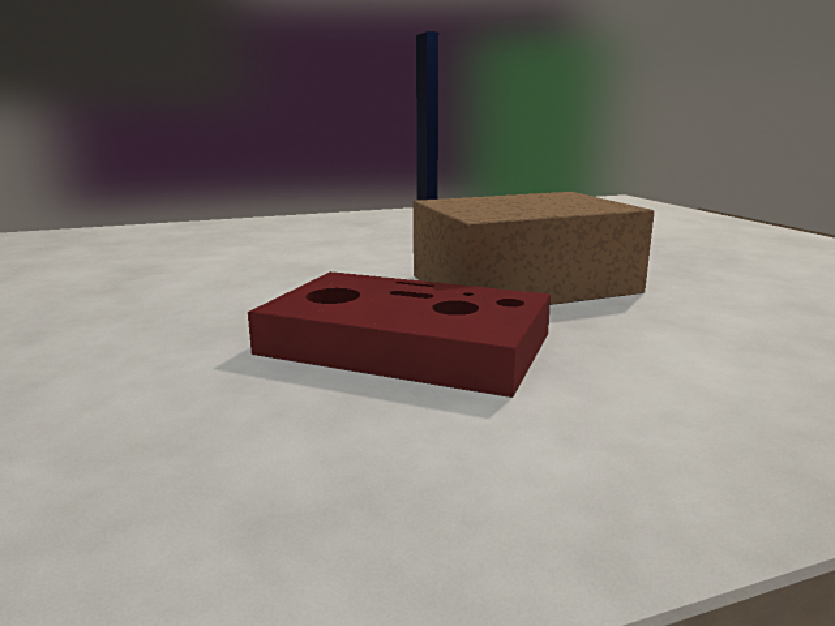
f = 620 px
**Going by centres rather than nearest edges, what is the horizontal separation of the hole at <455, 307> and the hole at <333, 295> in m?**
0.069 meters

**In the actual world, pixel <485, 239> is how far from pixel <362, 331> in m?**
0.112 meters

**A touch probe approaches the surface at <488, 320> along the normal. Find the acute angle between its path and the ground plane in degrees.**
90 deg

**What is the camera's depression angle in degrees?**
19 deg

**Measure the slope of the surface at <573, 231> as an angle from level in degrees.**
90 deg

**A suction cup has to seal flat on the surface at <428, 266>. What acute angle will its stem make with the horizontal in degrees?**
0 deg

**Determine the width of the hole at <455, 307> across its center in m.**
0.024 meters

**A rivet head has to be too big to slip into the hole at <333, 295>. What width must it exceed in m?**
0.030 meters

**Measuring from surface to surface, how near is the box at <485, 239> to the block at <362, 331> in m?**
0.013 meters

